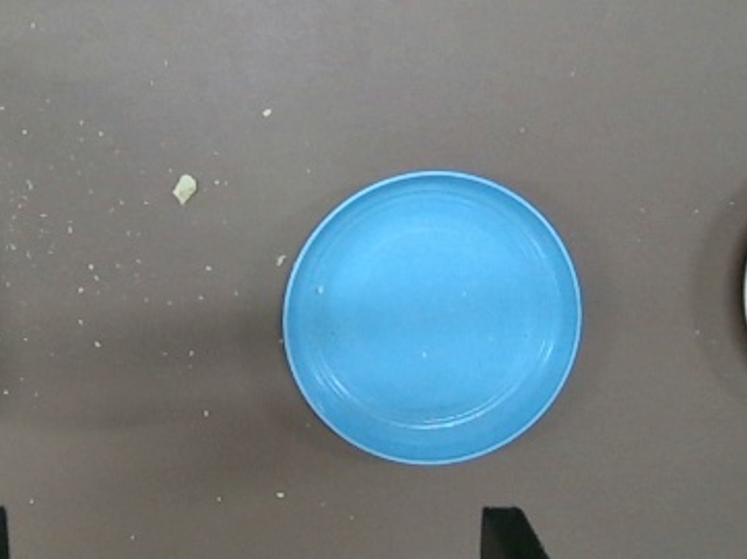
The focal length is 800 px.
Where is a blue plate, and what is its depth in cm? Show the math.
Position in the image: (430, 314)
Edges: (327, 424), (537, 214)
Size in pixels = sqrt((537 - 327)^2 + (424 - 214)^2) = 297 px
Actual size ≈ 19.9 cm
Depth = focal length * actual size / size in pixels = 800 * 19.9 / 297 = 53.6 cm
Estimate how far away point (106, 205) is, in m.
0.544
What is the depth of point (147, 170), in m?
0.541
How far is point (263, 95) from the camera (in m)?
0.537
